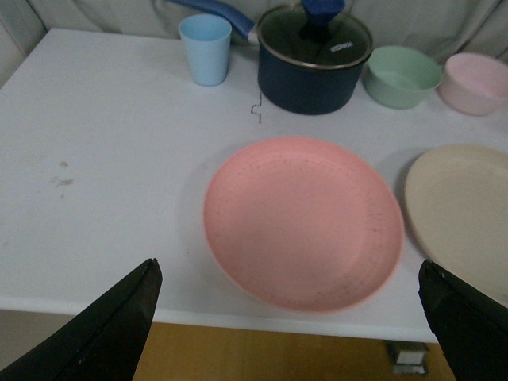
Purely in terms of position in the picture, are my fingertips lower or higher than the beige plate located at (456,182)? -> lower
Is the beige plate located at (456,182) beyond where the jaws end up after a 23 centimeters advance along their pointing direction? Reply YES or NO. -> YES
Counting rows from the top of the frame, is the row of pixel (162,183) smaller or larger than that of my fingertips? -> smaller
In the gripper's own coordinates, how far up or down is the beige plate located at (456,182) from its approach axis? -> 12.6 centimeters down
